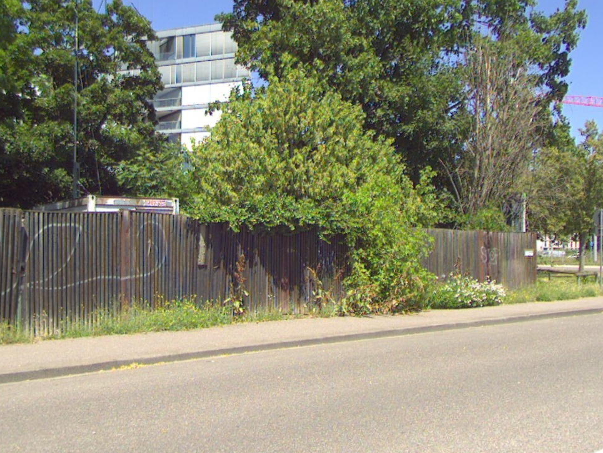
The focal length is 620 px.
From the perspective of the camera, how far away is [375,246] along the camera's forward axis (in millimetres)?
15066

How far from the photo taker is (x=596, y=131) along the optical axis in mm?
39813

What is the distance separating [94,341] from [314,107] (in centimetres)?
1044

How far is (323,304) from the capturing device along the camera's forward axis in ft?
44.4

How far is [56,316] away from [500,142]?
20.5 metres

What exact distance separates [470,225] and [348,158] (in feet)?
15.3

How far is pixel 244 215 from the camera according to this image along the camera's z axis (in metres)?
12.5

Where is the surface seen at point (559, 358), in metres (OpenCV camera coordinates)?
(3.41, 1.71, 8.92)

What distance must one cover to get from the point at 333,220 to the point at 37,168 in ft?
57.8

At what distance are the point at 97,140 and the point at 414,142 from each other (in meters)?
14.7

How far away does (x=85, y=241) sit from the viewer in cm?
1014

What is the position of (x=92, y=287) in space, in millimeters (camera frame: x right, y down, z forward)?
(-3606, 1017, 10219)

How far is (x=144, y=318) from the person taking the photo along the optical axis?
10.6m

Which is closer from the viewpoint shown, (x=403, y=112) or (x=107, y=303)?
(x=107, y=303)

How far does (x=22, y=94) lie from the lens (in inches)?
1089

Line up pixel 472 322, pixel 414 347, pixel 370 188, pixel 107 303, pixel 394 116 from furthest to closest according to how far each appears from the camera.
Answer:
pixel 394 116 > pixel 370 188 > pixel 472 322 > pixel 107 303 > pixel 414 347

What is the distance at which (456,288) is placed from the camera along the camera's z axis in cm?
1682

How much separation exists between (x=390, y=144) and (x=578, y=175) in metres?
20.7

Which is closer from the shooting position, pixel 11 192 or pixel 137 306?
pixel 137 306

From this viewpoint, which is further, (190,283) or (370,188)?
(370,188)

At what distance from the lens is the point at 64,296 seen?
9796mm

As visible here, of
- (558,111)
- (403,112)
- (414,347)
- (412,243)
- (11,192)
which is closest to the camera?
(414,347)

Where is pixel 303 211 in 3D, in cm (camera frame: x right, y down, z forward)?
(2, -32, 1361)
